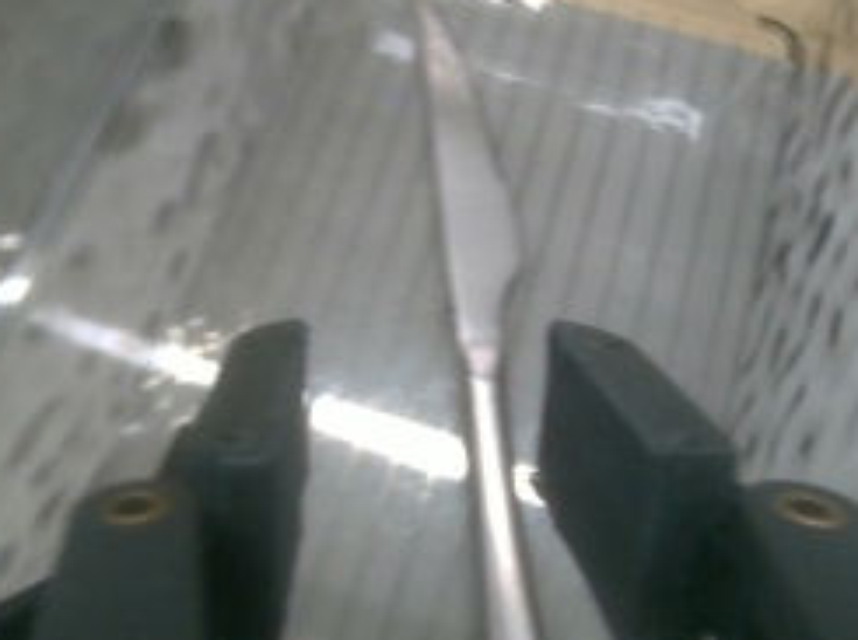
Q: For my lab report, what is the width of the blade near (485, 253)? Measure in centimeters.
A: 1.7
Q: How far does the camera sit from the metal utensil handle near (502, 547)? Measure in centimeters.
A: 18.8
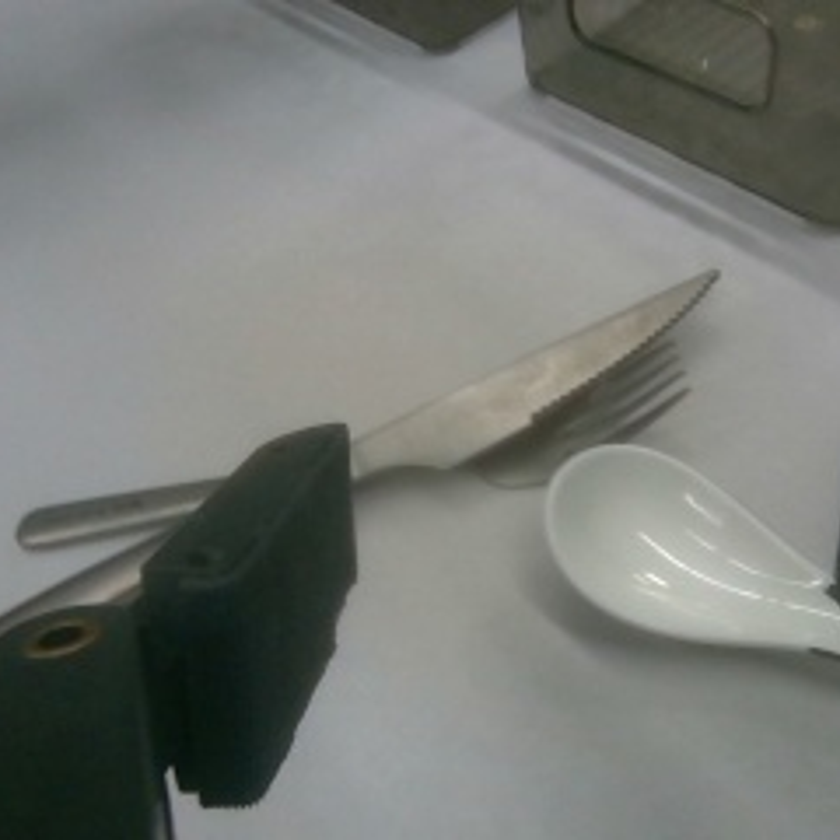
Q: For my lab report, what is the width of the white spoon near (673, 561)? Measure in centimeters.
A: 3.3
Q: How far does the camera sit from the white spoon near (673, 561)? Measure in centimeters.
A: 17.6
